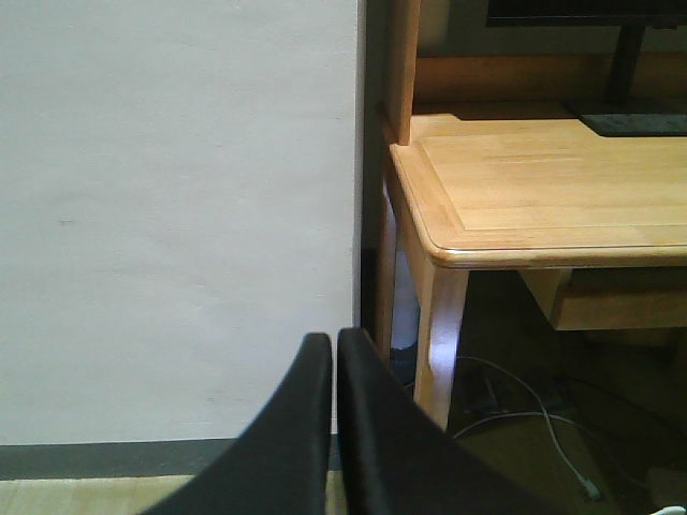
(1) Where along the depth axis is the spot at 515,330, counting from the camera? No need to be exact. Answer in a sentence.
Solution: From where the picture was taken, the spot at 515,330 is about 153cm away.
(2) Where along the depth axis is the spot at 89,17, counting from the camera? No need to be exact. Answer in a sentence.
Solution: From where the picture was taken, the spot at 89,17 is about 68cm away.
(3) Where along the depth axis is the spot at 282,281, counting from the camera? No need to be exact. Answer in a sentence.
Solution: From where the picture was taken, the spot at 282,281 is about 90cm away.
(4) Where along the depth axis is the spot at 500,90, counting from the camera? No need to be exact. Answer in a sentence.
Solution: From where the picture was taken, the spot at 500,90 is about 97cm away.
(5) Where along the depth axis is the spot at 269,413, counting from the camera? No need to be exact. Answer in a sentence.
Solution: From where the picture was taken, the spot at 269,413 is about 8cm away.
